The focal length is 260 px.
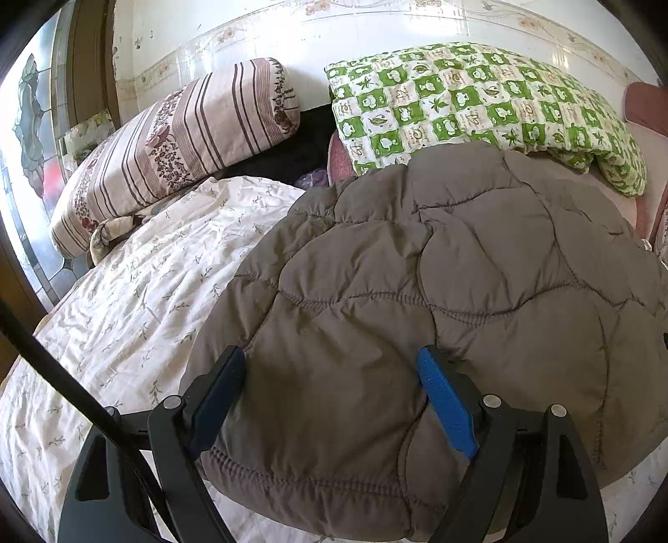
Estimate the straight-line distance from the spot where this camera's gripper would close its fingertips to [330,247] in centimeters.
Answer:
6.3

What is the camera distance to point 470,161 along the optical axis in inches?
7.13

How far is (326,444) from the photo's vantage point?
8.8 centimetres

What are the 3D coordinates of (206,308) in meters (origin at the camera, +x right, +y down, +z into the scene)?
(-0.139, 0.033, 0.259)

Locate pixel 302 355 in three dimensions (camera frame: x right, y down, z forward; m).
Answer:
(-0.014, 0.036, 0.117)

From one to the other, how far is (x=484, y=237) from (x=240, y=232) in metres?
0.338

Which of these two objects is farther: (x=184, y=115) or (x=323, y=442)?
(x=184, y=115)

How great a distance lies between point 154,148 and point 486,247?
0.554m

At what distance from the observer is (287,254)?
0.557ft

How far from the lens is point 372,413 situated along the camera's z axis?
0.308 ft

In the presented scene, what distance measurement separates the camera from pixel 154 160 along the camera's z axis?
0.382 meters

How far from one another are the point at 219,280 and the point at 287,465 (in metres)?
0.256

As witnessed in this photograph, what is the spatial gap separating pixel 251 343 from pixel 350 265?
70 mm

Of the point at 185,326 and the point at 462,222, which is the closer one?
the point at 462,222

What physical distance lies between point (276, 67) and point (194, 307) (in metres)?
0.462

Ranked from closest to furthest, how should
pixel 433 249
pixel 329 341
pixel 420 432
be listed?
pixel 420 432 < pixel 329 341 < pixel 433 249

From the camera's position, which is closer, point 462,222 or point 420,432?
point 420,432

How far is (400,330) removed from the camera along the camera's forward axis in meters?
0.119

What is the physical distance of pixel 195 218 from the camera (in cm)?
43.4

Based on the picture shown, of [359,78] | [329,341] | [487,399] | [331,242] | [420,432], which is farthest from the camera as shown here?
[359,78]

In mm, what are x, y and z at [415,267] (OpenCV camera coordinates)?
(46, -6, 138)

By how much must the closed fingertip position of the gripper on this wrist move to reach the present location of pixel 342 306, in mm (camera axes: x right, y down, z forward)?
(6, -20, 3)

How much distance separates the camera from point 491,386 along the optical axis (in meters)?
0.090

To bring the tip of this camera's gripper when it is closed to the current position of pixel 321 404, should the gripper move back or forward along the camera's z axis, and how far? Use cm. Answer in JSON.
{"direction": "back", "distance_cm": 3.1}

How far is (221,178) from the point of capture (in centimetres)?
47.5

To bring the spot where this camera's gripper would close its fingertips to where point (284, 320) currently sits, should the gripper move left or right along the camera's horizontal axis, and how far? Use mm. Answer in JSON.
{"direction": "left", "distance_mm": 25}

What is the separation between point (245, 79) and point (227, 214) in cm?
26.8
